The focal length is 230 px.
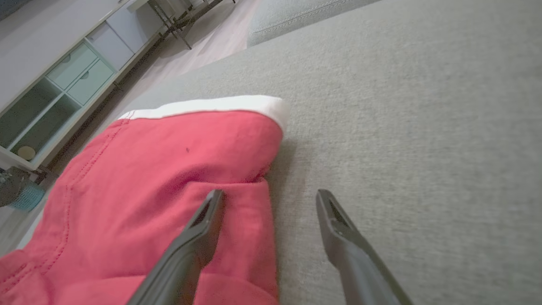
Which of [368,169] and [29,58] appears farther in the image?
[29,58]

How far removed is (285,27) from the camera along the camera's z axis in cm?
46.7

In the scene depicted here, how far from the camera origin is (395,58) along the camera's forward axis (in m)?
0.169

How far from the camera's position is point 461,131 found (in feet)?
0.368

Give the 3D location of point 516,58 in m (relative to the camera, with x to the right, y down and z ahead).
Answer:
(0.131, -0.051, 0.125)

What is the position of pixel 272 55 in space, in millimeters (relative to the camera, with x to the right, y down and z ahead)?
(2, -111, 281)

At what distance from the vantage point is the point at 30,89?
1592 mm

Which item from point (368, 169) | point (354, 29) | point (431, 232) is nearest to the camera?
point (431, 232)

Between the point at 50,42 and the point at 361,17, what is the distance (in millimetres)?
2600

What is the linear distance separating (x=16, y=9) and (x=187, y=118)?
2.586 meters

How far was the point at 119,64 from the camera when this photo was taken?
6.549 feet

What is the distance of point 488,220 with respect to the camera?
0.085 m

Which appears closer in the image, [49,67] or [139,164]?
[139,164]

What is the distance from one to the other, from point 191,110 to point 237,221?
0.083m

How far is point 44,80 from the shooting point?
5.209ft

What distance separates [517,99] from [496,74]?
2.1 cm

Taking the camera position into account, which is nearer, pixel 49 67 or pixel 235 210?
pixel 235 210

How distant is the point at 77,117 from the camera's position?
67.07 inches

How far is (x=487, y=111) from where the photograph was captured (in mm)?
113

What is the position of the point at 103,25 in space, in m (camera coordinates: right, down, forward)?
(-1.342, -1.020, 1.909)

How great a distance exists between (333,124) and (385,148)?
39 mm

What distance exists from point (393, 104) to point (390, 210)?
0.228 ft

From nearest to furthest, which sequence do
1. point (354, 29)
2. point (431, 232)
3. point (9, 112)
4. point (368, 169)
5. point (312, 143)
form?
point (431, 232) → point (368, 169) → point (312, 143) → point (354, 29) → point (9, 112)
